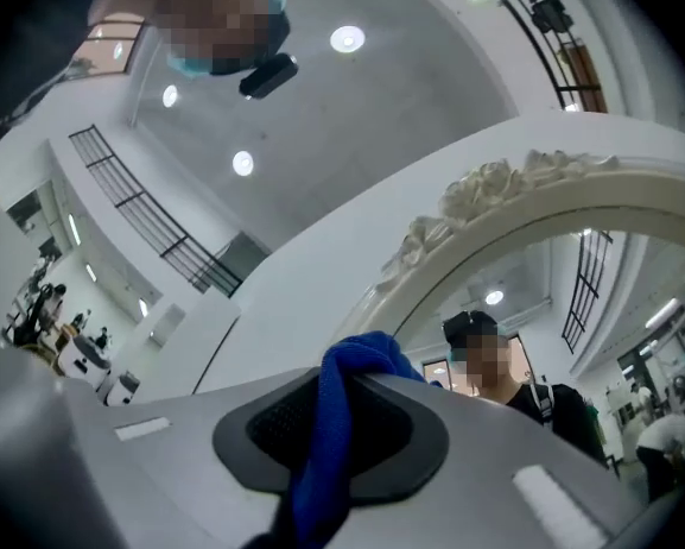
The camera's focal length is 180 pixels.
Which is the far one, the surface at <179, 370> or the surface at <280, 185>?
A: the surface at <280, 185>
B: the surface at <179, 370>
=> A
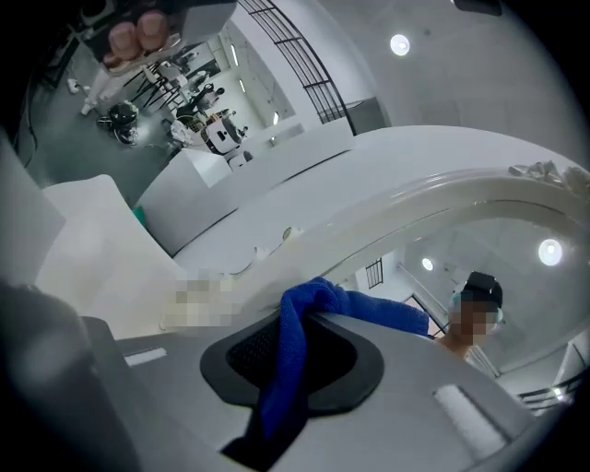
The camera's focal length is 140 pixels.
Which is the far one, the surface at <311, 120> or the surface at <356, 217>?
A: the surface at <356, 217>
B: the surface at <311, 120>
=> B
